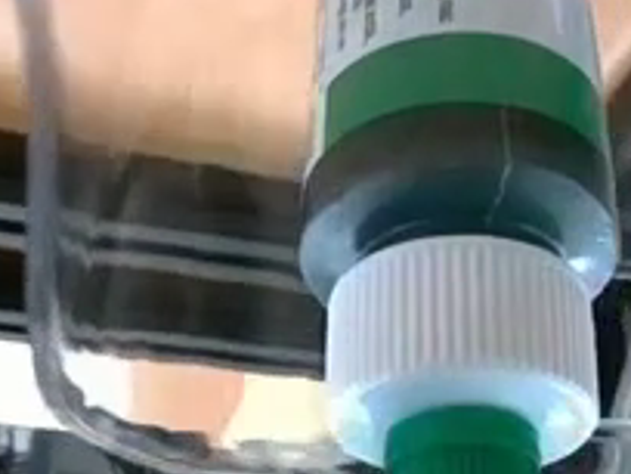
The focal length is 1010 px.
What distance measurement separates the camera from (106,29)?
0.696 ft

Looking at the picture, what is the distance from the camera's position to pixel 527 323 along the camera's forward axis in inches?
3.78

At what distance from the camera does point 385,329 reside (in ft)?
0.321

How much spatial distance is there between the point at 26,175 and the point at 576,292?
0.573 feet

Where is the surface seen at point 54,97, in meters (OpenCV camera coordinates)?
(-0.057, -0.030, 0.227)

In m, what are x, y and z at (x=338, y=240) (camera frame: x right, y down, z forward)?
(0.003, 0.001, 0.109)

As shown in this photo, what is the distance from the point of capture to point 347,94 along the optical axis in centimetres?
11.4

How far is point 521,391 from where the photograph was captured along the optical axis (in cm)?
9.5

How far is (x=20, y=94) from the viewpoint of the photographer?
9.07 inches

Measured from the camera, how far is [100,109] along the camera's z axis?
0.767ft

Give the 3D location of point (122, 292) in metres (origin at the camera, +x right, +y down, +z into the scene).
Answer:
(-0.051, 0.015, 0.267)

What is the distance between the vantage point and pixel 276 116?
0.235 m

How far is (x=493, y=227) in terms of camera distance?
105 millimetres
